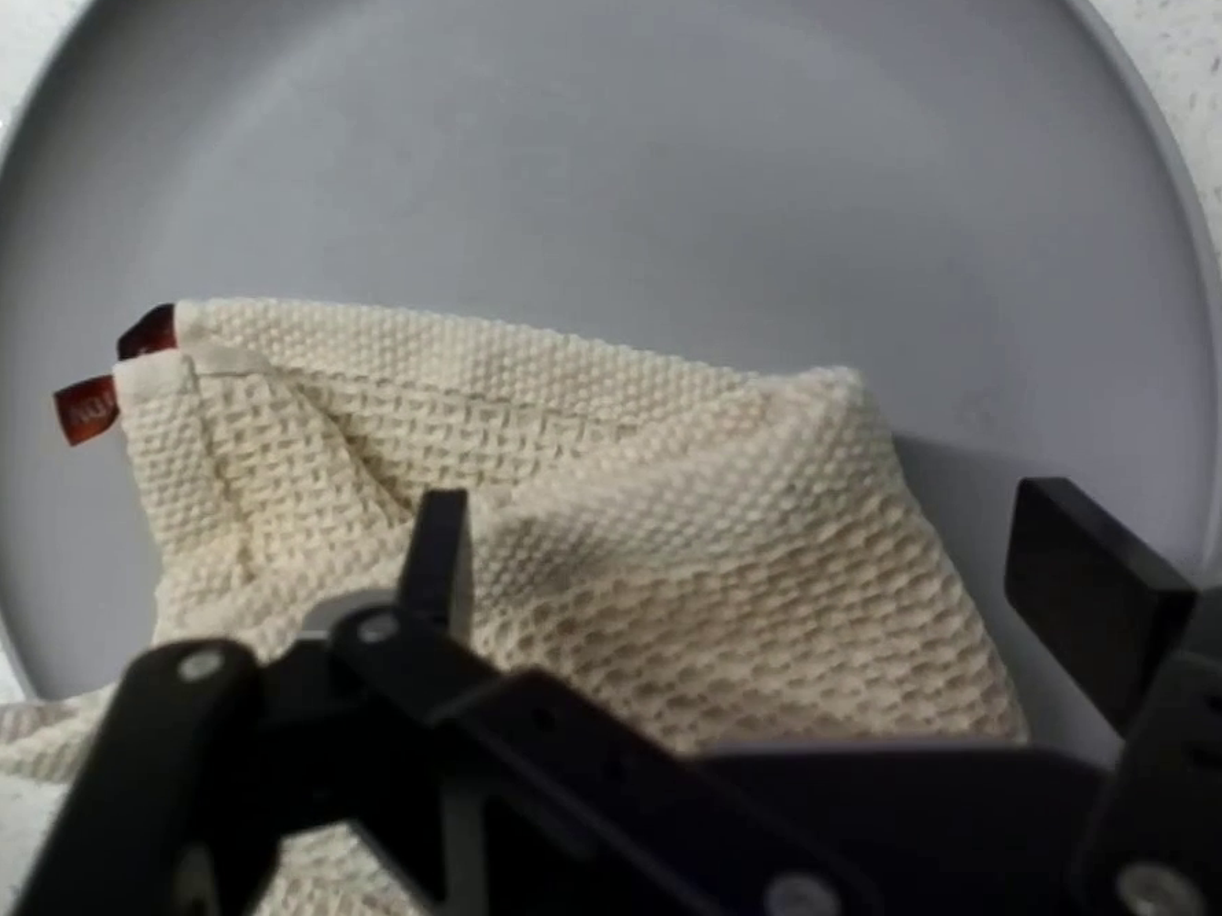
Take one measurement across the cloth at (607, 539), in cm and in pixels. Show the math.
Real size ≈ 15.9 cm
Edges: (135, 476), (961, 587)
Size in the image = sqrt((961 - 135)^2 + (587 - 476)^2) = 833 px
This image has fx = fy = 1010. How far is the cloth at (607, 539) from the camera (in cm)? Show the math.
Distance from the camera = focal length * real size / size in the image = 1010 * 15.9 / 833 = 19.3 cm
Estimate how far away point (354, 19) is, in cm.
22.2
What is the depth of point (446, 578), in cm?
13.0
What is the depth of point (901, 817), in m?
0.089
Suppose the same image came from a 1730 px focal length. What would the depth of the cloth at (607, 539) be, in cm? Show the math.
Distance from the camera = focal length * real size / size in the image = 1730 * 15.9 / 833 = 33.0 cm
